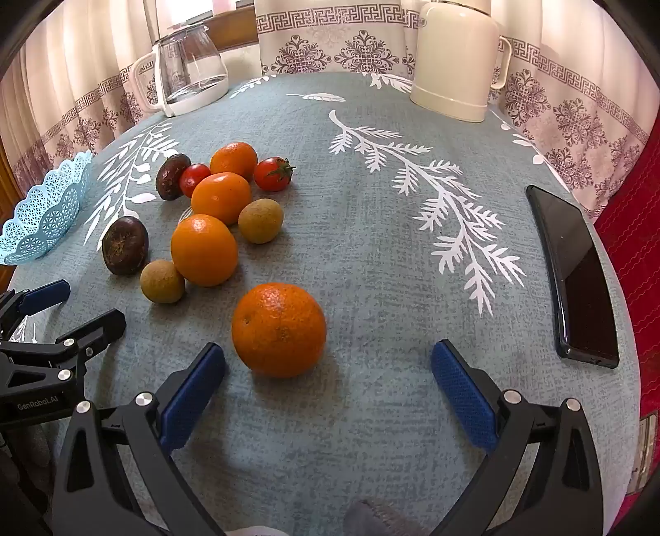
Seen from the camera, pixel (245, 97) lies at a depth of 35.0 centimeters.
Between pixel (191, 218) and the orange @ (279, 330), the more distant from the lens is pixel (191, 218).
The difference in camera distance, pixel (189, 292) minus pixel (182, 393), is 6.3 centimeters.
